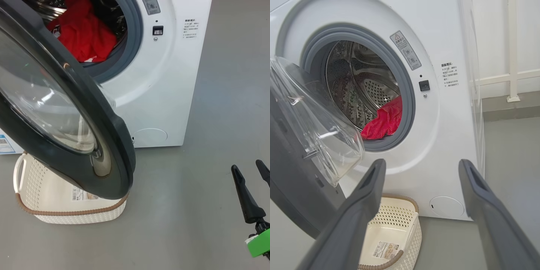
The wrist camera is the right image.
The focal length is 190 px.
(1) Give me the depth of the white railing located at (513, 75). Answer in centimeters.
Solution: Approx. 94.5 centimeters.
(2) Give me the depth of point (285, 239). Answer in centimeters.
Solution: Approx. 73.0 centimeters.
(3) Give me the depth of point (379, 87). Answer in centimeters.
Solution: Approx. 76.0 centimeters.
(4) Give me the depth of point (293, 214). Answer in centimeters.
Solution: Approx. 19.3 centimeters.
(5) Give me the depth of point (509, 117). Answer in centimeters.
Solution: Approx. 97.4 centimeters.
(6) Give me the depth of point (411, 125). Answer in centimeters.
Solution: Approx. 46.2 centimeters.
